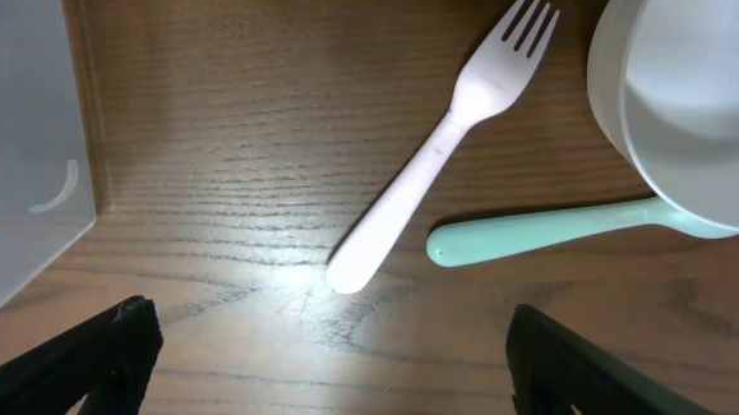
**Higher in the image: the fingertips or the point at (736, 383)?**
The fingertips.

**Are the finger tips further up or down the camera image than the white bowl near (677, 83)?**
Down.

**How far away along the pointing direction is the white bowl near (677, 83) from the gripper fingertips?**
103mm.

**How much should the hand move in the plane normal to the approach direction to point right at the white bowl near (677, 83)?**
Right: 146mm, up: 38mm.

